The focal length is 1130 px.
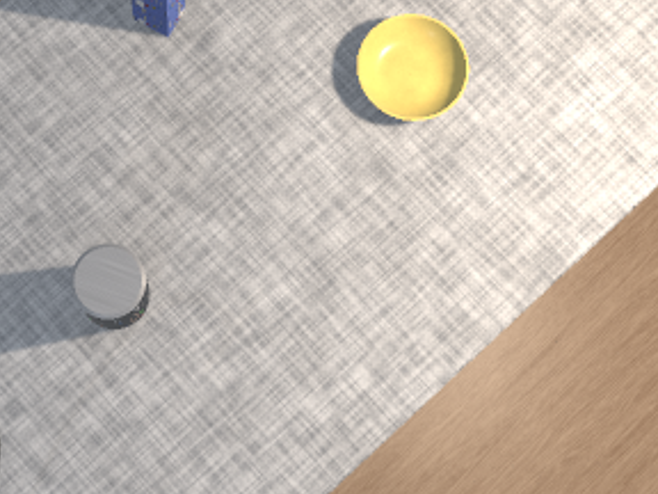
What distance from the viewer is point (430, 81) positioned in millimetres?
1266

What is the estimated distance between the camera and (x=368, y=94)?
1.231m

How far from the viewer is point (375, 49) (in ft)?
4.126

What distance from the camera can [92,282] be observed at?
42.44 inches
